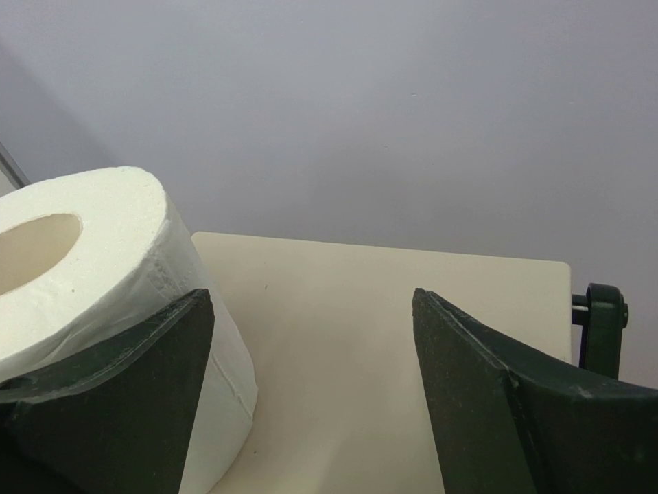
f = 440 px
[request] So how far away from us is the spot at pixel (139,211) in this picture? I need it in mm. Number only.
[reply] 137
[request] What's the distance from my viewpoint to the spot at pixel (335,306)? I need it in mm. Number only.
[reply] 228
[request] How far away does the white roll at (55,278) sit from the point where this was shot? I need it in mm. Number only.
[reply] 120
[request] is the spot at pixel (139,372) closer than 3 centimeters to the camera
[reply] No
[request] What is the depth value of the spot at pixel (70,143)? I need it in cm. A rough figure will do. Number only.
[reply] 62
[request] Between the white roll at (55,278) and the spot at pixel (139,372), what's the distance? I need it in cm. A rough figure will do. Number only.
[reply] 5
